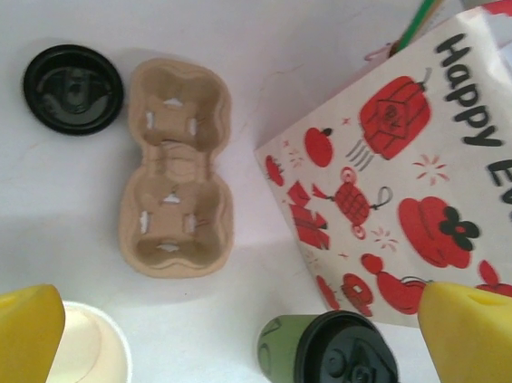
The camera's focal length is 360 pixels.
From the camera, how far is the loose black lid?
Maybe 0.352 meters.
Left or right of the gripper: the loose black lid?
Looks like left.
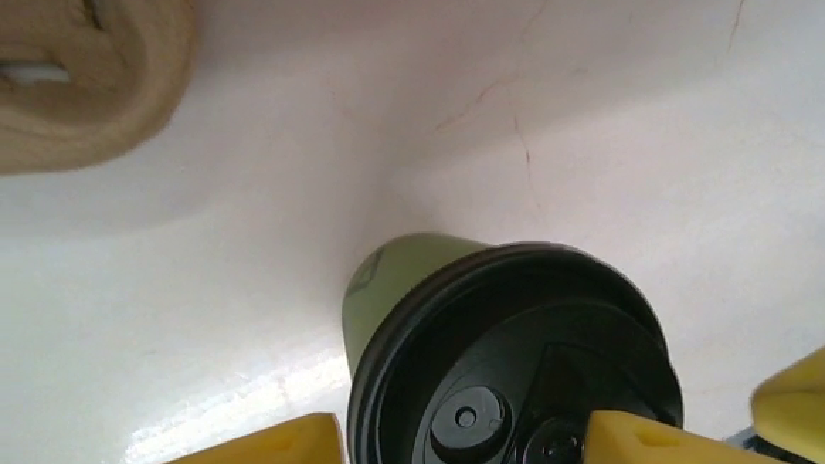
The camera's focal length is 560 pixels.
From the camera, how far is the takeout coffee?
Maybe 0.126 meters.
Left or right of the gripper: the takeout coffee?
Looks like right.
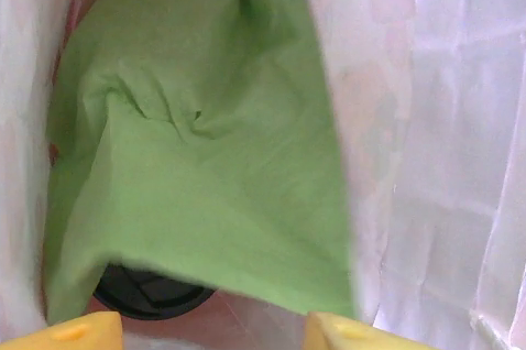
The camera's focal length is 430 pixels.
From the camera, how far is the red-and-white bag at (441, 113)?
Maybe 0.132 meters.
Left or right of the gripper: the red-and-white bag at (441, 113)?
Looks like right.
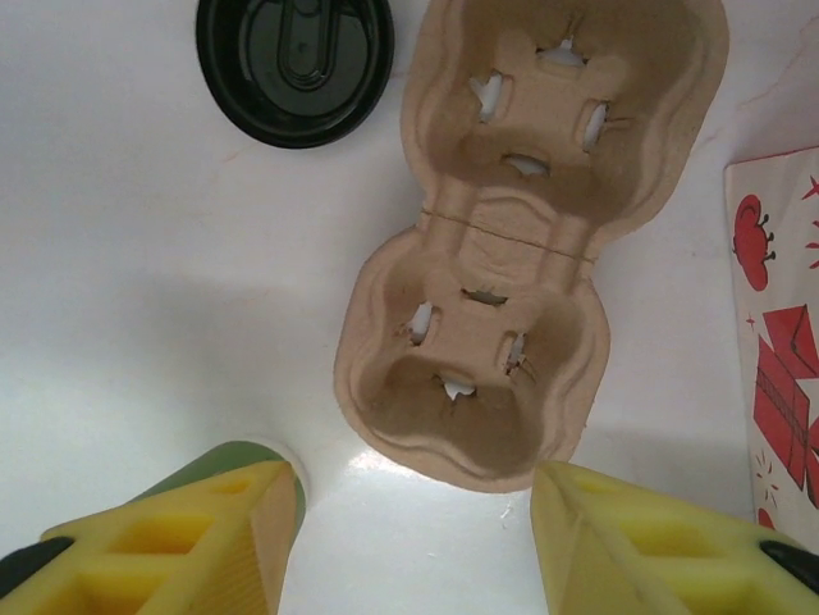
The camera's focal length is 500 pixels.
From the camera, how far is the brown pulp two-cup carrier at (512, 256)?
Maybe 0.196 meters.
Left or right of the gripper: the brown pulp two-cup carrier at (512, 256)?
Looks like right.
